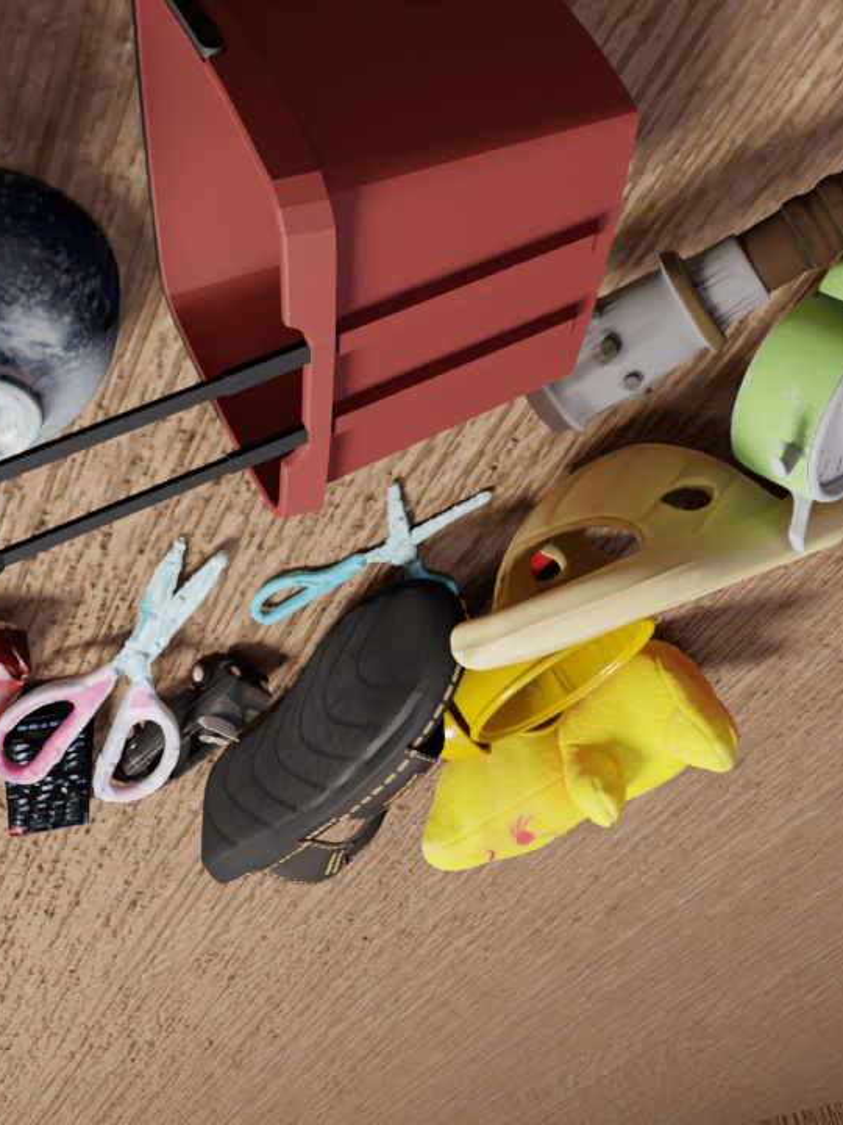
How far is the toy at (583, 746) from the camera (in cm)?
85.6
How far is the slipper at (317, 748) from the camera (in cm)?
74.2
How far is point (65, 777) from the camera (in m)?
0.754
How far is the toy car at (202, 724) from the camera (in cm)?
74.4
